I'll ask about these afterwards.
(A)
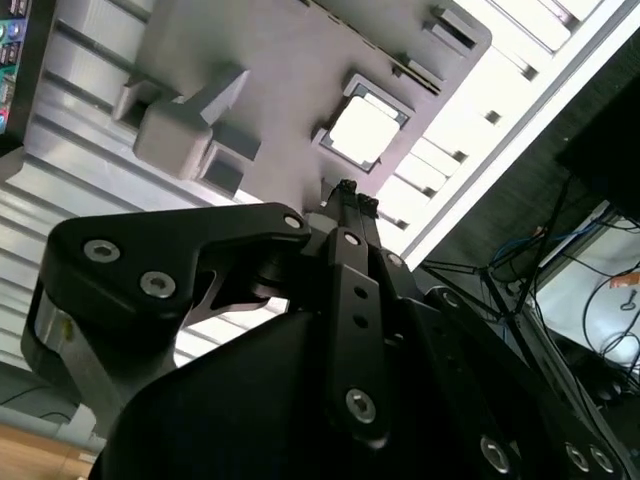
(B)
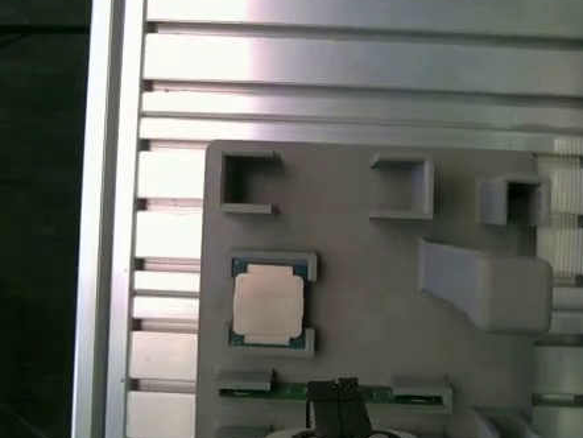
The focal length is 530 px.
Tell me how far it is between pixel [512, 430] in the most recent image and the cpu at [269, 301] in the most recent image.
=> 0.168 meters.
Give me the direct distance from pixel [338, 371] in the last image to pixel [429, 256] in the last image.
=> 0.096 meters.
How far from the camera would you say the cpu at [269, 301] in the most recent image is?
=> 0.327 meters.
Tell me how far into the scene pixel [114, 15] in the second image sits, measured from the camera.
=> 0.350 meters.
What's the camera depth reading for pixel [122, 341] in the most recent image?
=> 0.352 meters.
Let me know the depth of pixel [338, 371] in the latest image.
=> 0.342 meters.
